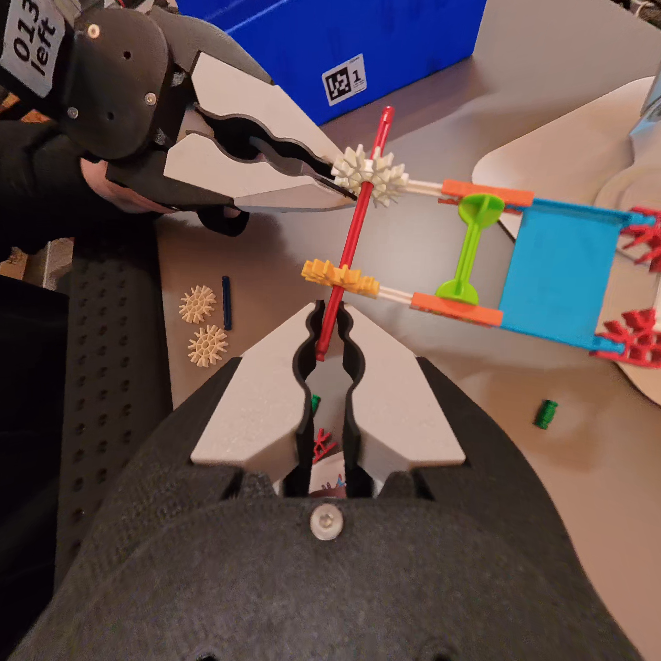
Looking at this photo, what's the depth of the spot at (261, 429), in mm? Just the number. 70
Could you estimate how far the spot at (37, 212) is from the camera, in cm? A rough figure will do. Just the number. 26
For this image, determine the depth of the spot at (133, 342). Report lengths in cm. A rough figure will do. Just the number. 25
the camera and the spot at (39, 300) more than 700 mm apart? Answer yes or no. no
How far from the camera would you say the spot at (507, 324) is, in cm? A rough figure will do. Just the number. 12
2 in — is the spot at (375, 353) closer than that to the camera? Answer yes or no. no
